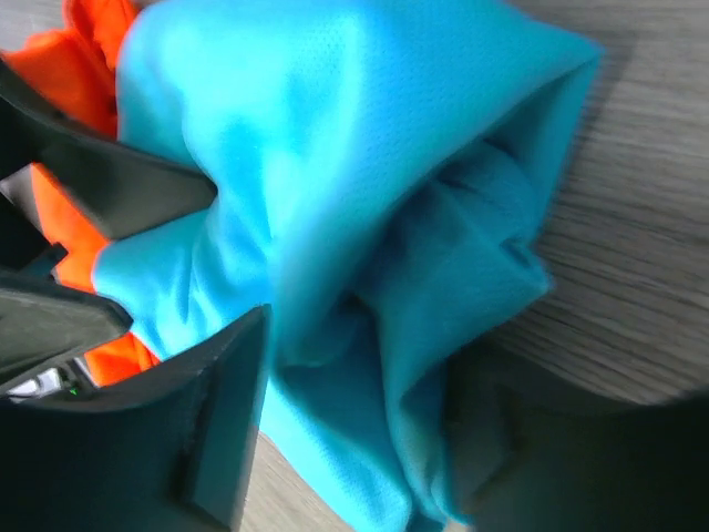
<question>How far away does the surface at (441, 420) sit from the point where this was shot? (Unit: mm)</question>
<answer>about 115 mm</answer>
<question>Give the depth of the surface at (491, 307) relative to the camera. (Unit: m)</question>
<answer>about 0.092 m</answer>
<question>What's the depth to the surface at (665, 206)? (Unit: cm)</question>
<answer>about 10.0 cm</answer>
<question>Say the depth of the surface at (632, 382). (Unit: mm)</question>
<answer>about 113 mm</answer>
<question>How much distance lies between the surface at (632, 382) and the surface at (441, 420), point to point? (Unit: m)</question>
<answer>about 0.051 m</answer>
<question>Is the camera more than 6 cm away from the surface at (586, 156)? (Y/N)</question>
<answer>Y</answer>
